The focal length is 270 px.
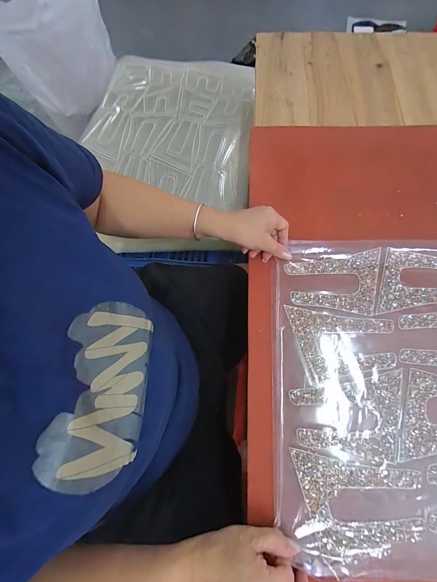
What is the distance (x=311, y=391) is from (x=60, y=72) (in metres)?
1.245

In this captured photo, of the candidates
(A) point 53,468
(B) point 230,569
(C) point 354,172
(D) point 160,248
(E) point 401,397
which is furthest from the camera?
(D) point 160,248

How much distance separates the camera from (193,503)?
18.20 inches

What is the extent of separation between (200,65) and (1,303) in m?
0.981

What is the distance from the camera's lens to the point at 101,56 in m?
1.004

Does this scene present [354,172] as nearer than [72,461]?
No

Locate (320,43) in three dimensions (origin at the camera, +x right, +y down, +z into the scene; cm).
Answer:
(25.6, -60.1, 65.0)

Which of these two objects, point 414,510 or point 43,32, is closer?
point 414,510

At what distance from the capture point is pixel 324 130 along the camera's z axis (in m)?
0.536

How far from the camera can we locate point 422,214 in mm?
534

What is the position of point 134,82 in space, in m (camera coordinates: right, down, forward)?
(-0.242, -0.634, 0.871)

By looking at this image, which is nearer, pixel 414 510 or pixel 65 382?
pixel 65 382

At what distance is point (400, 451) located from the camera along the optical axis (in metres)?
0.326

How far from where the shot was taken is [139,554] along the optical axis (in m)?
0.312

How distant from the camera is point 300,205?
24.86 inches

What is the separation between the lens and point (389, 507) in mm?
309

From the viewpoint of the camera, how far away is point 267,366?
1.266 ft

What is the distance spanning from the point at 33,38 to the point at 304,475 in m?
1.360

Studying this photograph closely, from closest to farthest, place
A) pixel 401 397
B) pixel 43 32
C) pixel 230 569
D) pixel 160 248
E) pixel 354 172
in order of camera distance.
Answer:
pixel 230 569, pixel 401 397, pixel 354 172, pixel 160 248, pixel 43 32

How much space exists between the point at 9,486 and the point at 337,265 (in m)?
0.441

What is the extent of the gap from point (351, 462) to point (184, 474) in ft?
1.002

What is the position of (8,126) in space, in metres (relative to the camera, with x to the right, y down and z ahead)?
(-0.151, -0.121, 0.219)

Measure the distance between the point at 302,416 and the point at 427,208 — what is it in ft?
1.637
